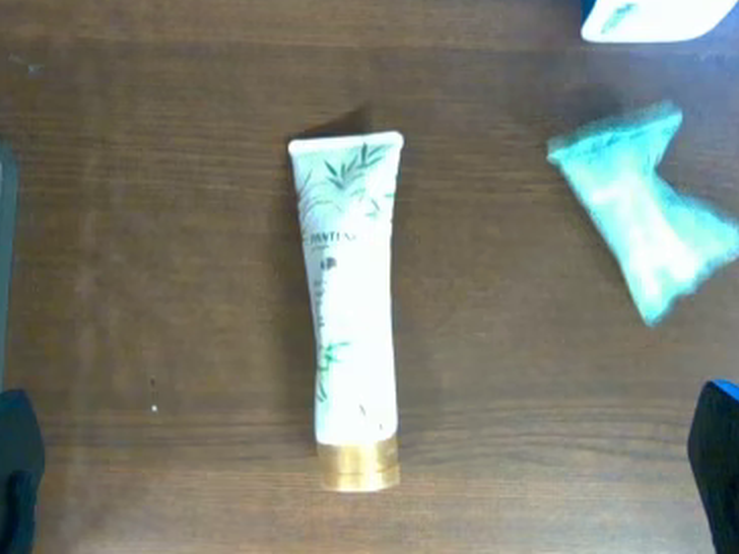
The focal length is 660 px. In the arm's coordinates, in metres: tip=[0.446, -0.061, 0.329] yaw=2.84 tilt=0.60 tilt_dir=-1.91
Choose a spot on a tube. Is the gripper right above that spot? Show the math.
Tube: at (344, 167)
Where the gripper would land: (358, 321)
Gap right in the picture ≈ -0.009 m
Gap up in the picture ≈ 0.093 m
Picture right, in the arm's axes = (cos(yaw), sin(yaw)) = (cos(2.84), sin(2.84)) = (-0.955, 0.297)
Picture up, in the arm's axes = (-sin(yaw), cos(yaw)) = (-0.297, -0.955)
Move = gap right × picture right + gap up × picture up = -0.009 × (-0.955, 0.297) + 0.093 × (-0.297, -0.955) = (-0.019, -0.091) m
Target = tip + move = (0.446, -0.061) + (-0.019, -0.091) = (0.427, -0.152) m
Distance to move = √((-0.019)² + (-0.091)²) = 0.093 m
Lined up (within 0.02 m)? 0.093 ≥ 0.02, so no
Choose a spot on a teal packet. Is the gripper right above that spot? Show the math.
Teal packet: at (675, 238)
Where the gripper would land: (358, 321)
Gap right in the picture ≈ 0.211 m
Gap up in the picture ≈ 0.053 m
Picture right, in the arm's axes = (cos(yaw), sin(yaw)) = (cos(2.84), sin(2.84)) = (-0.955, 0.297)
Picture up, in the arm's axes = (-sin(yaw), cos(yaw)) = (-0.297, -0.955)
Move = gap right × picture right + gap up × picture up = 0.211 × (-0.955, 0.297) + 0.053 × (-0.297, -0.955) = (-0.217, 0.012) m
Target = tip + move = (0.446, -0.061) + (-0.217, 0.012) = (0.229, -0.049) m
Distance to move = √((-0.217)² + 0.012²) = 0.217 m
Lined up (within 0.02 m)? 0.217 ≥ 0.02, so no
